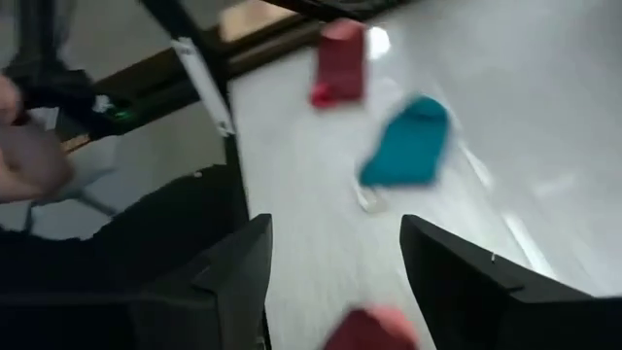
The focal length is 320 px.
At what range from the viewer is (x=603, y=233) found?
30.9 cm

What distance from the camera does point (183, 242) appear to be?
1.482ft

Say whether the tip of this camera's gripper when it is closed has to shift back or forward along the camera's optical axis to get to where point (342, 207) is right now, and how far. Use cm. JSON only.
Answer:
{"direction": "forward", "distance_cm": 28.0}

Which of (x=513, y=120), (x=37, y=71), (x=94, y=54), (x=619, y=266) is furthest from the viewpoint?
(x=94, y=54)

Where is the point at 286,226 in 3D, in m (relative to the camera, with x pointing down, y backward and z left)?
(0.065, -0.403, 0.030)

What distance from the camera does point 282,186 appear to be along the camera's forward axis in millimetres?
426

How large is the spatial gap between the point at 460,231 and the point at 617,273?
0.14 metres

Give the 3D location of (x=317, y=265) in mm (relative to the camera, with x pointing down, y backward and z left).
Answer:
(107, -372, -9)

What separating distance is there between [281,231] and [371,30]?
0.33m

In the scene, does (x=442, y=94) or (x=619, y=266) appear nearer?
(x=619, y=266)

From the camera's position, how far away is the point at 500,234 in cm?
32.7

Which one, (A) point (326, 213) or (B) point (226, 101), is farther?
(B) point (226, 101)

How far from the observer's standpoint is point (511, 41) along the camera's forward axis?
0.41m

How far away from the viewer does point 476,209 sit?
0.34 meters

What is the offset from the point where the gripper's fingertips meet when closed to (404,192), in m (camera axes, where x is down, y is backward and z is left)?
(0.003, -0.264, -0.102)

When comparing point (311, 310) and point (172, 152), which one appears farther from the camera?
point (172, 152)

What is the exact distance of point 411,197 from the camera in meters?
0.37

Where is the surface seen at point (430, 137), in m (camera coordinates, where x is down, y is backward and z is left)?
(-0.046, -0.385, -0.147)

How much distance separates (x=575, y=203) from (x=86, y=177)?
802mm

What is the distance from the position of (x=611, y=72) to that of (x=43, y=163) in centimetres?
87.1

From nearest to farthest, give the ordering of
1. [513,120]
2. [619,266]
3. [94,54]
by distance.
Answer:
1. [619,266]
2. [513,120]
3. [94,54]

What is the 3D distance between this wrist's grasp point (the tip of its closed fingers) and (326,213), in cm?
28.5

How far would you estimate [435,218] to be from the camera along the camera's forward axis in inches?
13.87

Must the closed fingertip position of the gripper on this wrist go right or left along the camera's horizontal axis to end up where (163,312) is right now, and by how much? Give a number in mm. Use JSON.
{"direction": "left", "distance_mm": 29}

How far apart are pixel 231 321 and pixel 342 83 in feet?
1.36

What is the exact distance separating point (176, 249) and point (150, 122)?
10.04 inches

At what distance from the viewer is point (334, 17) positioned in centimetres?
48.1
